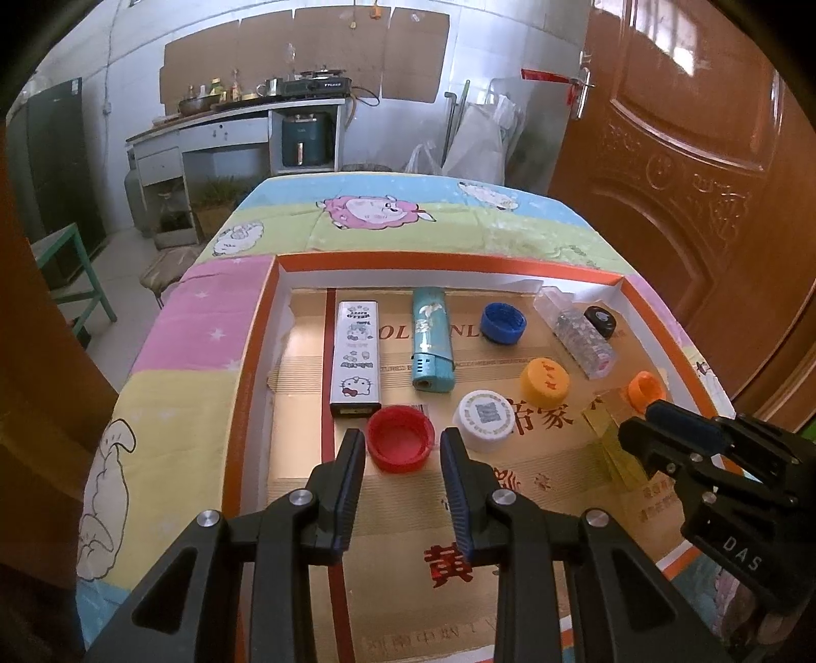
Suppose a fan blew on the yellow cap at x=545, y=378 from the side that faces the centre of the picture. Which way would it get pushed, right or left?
right
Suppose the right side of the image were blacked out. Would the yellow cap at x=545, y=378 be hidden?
yes
